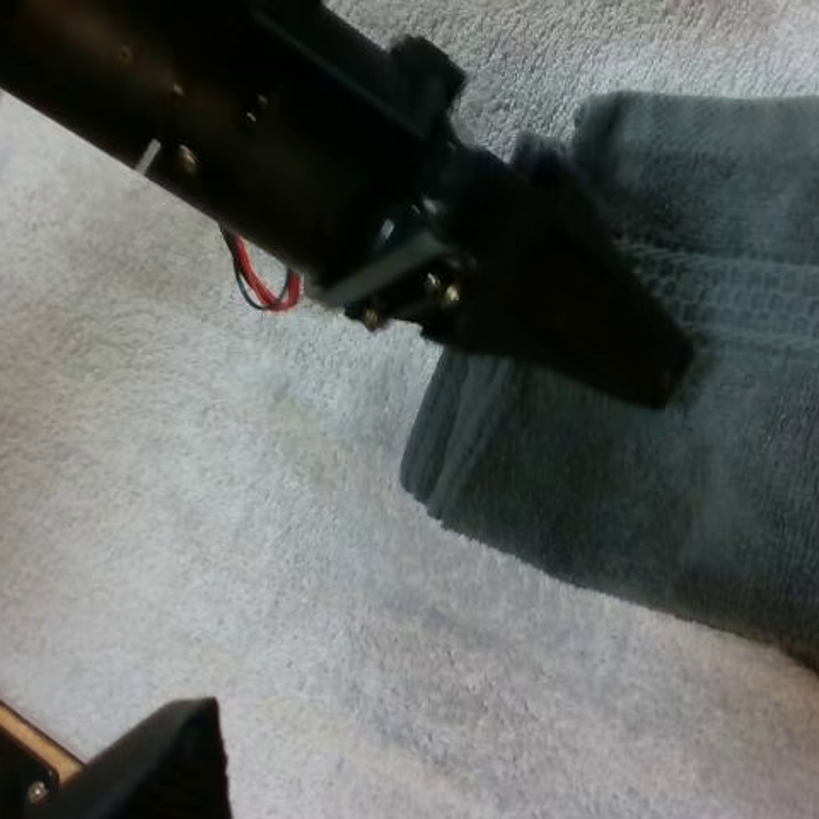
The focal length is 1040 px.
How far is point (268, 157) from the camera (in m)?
0.23
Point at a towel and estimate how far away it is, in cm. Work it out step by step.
Pixel: (814, 238)
Edges: (623, 596), (807, 100)
Size in the image = √((807 - 623)² + (596 - 100)²) = 529 px
Real size ≈ 16.0 cm
Distance from the camera = focal length · real size / size in the image = 1040 · 16.0 / 529 = 31.5 cm
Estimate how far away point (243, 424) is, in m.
0.41
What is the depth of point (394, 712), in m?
0.36
